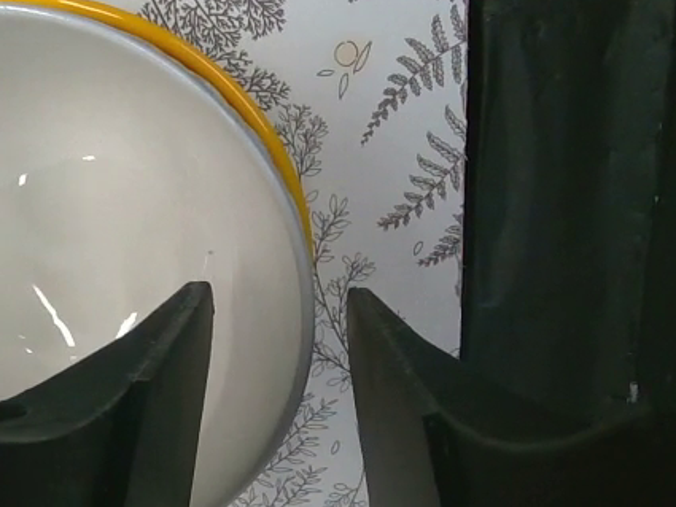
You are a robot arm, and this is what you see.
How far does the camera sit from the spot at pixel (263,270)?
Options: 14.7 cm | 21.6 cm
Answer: 14.7 cm
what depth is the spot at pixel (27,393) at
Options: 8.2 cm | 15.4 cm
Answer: 8.2 cm
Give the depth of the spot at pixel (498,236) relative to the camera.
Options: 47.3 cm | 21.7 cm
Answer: 21.7 cm
